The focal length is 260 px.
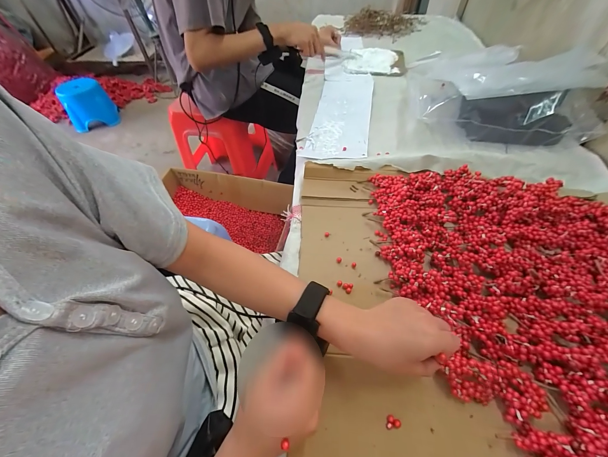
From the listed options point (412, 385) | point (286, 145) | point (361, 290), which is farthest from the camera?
point (286, 145)

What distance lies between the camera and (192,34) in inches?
27.30

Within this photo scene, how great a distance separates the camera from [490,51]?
1.856ft

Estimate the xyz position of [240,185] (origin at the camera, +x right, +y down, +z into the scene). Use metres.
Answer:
(-0.205, -0.138, 0.829)

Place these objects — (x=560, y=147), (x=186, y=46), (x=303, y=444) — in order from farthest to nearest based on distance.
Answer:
(x=186, y=46)
(x=560, y=147)
(x=303, y=444)

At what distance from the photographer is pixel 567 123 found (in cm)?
53.3

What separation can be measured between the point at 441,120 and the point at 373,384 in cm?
55.3

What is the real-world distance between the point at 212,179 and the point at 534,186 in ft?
2.667

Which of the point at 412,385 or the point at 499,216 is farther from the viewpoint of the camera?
the point at 499,216

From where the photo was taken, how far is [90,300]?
162 millimetres

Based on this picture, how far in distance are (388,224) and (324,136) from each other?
12.10 inches

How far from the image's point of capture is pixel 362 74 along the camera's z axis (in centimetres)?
80.7

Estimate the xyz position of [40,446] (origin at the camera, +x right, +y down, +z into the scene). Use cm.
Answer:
(-12.5, 10.4, 12.2)

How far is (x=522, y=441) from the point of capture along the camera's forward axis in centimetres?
26.5

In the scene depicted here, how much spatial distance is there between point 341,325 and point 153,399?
16.8 cm

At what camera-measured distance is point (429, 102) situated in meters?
0.574

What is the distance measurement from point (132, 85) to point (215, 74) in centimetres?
191.4

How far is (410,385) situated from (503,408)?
0.101 metres

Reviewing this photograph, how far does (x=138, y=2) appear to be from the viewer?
5.846ft

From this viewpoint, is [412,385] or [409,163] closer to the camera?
[412,385]

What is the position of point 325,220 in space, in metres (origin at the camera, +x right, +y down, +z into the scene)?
(0.038, -0.015, 0.463)

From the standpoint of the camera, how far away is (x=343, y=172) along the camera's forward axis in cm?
49.7

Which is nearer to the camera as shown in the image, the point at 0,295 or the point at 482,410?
the point at 0,295
